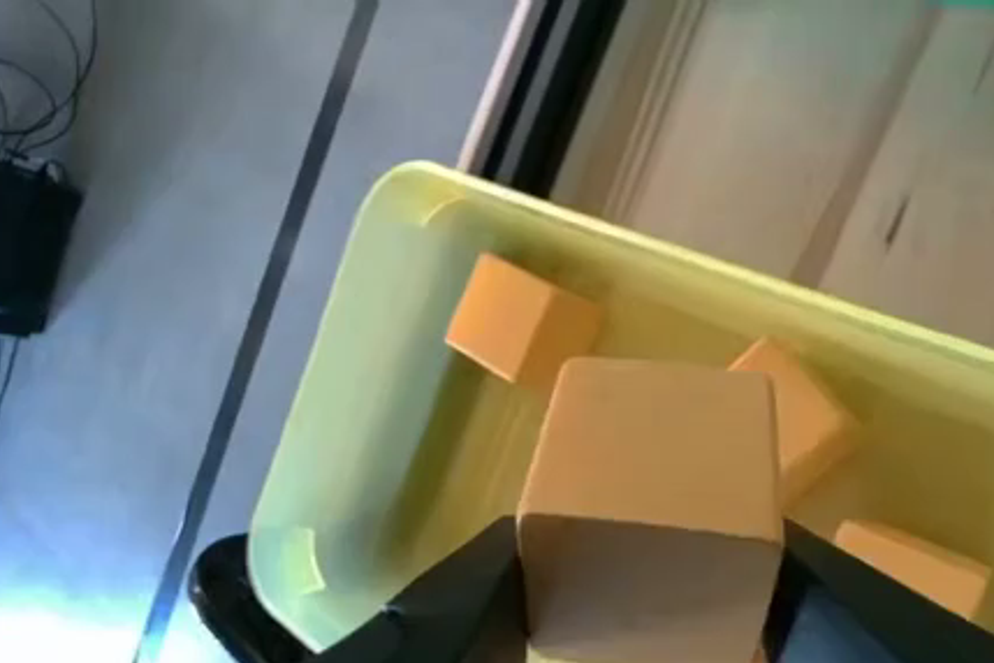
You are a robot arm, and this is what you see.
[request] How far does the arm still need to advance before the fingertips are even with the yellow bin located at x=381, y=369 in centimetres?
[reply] 11.4
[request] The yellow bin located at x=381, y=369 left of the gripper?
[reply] Yes.
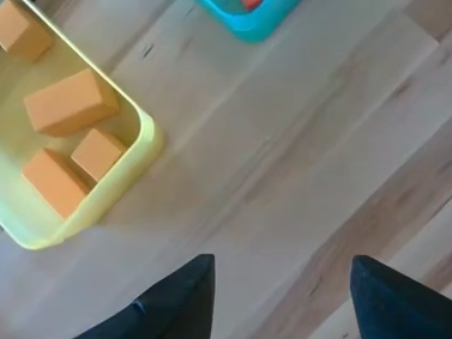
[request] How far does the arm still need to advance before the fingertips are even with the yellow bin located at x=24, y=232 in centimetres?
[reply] 15.4
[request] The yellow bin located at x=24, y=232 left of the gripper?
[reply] Yes.
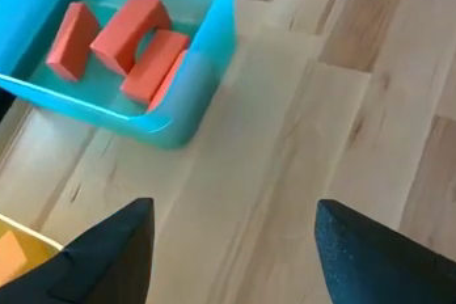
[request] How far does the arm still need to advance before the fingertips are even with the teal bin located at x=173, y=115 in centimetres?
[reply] 15.6
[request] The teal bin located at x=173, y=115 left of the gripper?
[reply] Yes.
